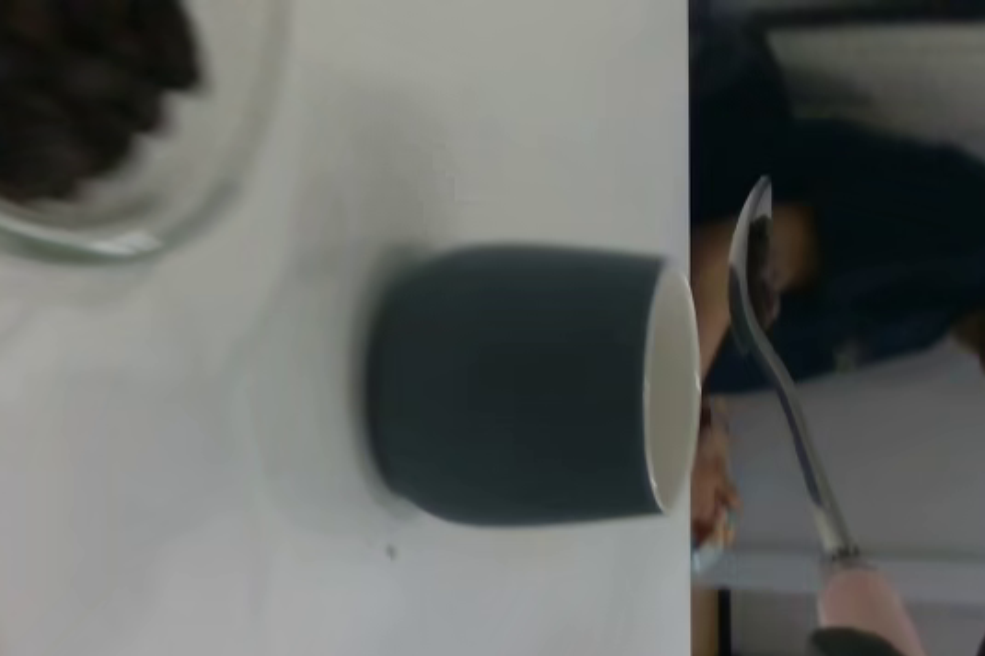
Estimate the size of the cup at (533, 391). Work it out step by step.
Physical span ≈ 8.4 cm
Endpoints: (533, 247), (533, 524)
Apparent span = 524 - 247 = 277 px
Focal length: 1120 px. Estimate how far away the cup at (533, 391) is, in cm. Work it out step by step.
Distance from the camera = focal length * physical span / apparent span = 1120 * 8.4 / 277 = 34.0 cm
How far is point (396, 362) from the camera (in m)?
0.337
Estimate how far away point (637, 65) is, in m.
0.659
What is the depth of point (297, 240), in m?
0.308
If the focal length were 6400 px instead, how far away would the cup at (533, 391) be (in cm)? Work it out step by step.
Distance from the camera = focal length * physical span / apparent span = 6400 * 8.4 / 277 = 194.1 cm
